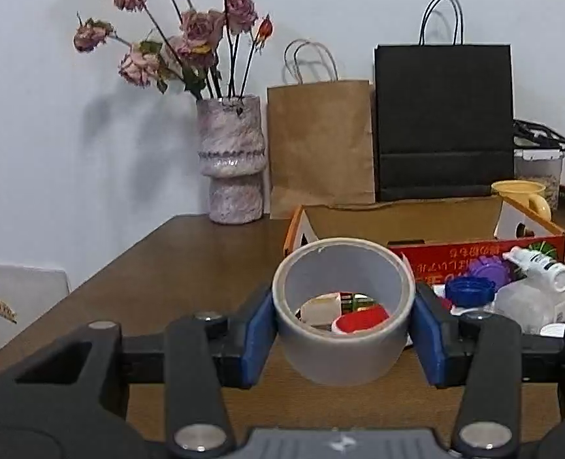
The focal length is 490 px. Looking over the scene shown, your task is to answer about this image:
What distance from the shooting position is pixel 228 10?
2.504ft

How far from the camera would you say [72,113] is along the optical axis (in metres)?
1.062

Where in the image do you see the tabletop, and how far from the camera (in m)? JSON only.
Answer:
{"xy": [191, 262], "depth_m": 0.742}

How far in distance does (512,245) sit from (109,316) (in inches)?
18.77

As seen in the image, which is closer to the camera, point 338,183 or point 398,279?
point 398,279

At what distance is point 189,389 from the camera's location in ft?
0.261

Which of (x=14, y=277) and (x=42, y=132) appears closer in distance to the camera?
(x=42, y=132)

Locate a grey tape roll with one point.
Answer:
(345,315)

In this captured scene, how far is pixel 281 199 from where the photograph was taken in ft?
3.174

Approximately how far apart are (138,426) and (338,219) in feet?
1.605

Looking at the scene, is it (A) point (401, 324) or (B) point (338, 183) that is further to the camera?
(B) point (338, 183)

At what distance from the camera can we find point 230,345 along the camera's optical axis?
113mm

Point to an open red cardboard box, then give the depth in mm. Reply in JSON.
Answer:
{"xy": [479, 246], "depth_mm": 513}

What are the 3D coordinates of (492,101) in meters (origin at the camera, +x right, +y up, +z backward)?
(0.377, 0.228, -0.802)

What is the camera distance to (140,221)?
1107 mm

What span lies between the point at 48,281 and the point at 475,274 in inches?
42.70

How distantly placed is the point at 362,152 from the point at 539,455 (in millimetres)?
874

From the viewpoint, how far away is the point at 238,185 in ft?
3.048

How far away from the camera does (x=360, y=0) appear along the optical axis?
893mm

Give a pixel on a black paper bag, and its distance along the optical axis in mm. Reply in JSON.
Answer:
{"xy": [443, 122], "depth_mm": 830}

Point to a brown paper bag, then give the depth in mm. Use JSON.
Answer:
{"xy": [322, 145], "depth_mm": 922}

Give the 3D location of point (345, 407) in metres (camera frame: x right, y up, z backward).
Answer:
(0.047, -0.143, -0.369)

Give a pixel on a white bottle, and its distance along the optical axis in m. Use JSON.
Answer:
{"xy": [537, 266], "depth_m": 0.438}
